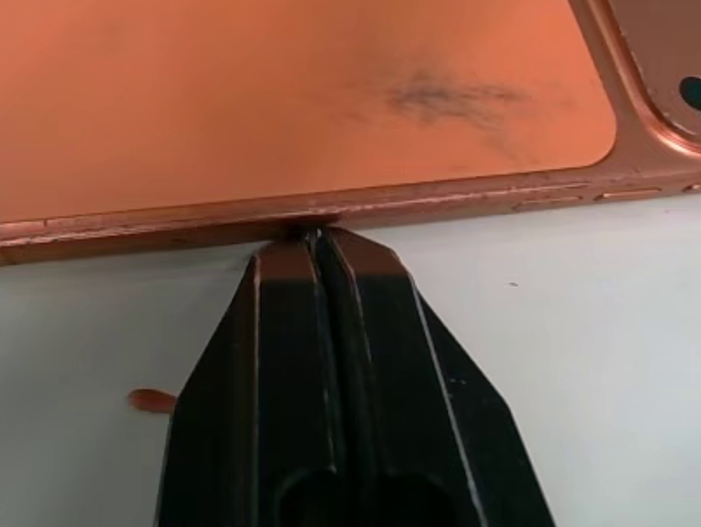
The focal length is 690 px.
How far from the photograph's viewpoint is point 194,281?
96 millimetres

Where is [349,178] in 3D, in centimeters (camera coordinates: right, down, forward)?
(0.0, -1.2, 9.7)

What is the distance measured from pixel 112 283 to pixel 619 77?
0.086 m

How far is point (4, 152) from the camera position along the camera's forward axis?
0.287 feet

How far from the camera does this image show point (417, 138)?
102 millimetres

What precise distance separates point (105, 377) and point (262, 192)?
0.112ft

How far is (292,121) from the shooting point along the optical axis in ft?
0.324

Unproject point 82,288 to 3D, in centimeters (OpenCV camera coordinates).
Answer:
(-3.8, 0.4, 9.6)

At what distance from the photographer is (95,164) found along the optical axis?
0.090 meters

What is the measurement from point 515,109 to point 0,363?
0.278ft

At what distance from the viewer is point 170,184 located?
91mm

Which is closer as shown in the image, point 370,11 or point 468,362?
point 468,362

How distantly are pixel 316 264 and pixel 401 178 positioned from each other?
0.088ft

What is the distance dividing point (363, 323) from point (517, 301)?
5.0cm

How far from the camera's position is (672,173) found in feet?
0.369

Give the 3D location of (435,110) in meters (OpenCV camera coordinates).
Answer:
(0.012, -0.023, 0.104)

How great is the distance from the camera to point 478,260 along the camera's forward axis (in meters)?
0.112

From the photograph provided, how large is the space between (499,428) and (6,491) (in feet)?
0.216

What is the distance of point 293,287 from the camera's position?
2.85 inches
